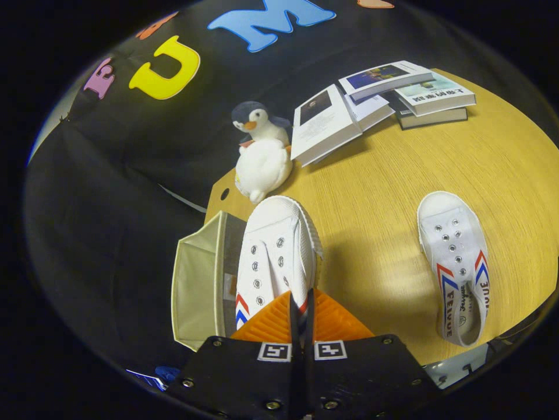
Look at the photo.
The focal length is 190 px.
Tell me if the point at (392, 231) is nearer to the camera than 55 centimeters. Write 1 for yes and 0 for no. 1
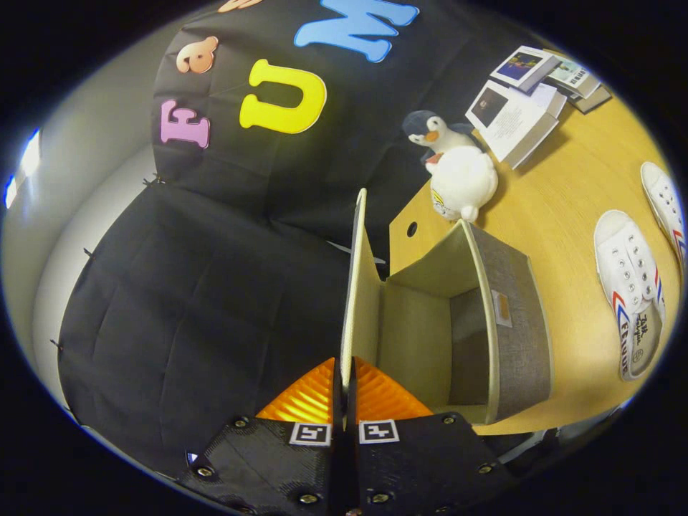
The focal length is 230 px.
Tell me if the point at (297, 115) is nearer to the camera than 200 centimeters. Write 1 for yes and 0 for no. 1
